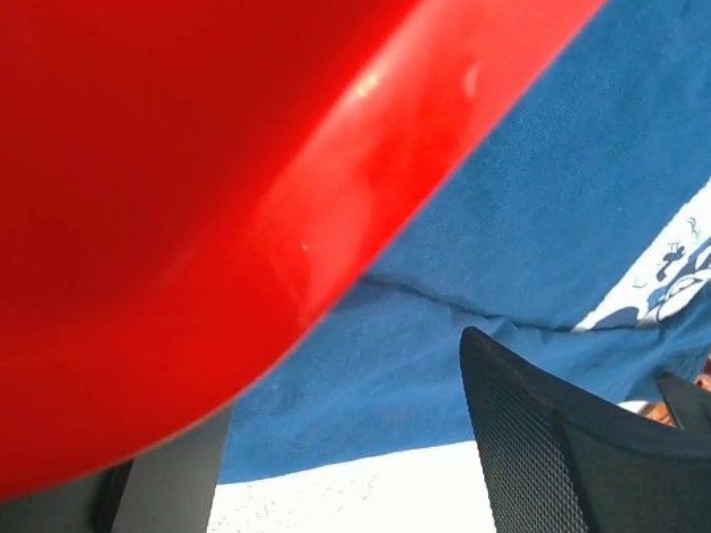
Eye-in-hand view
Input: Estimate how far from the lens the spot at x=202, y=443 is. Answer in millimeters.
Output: 113
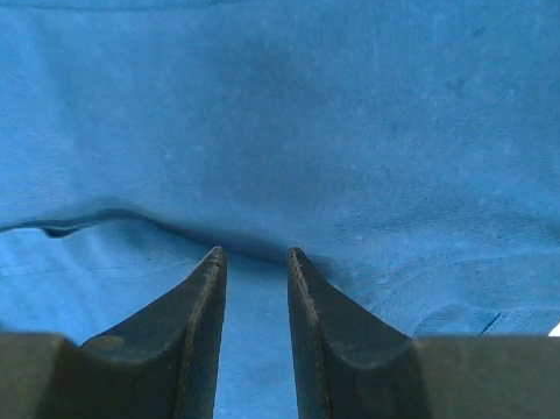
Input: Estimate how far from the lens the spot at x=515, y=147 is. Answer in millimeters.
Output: 152
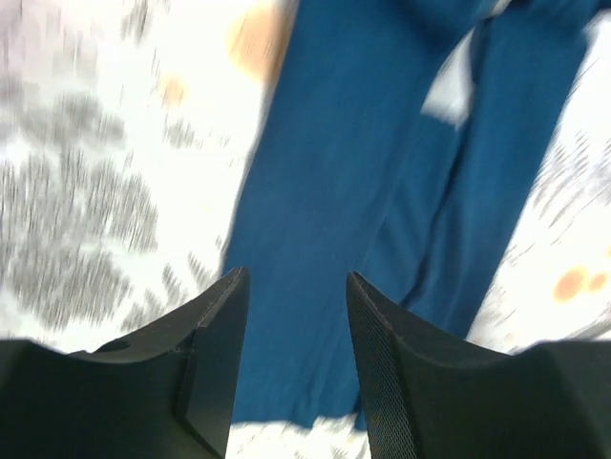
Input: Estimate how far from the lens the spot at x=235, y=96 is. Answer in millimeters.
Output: 202
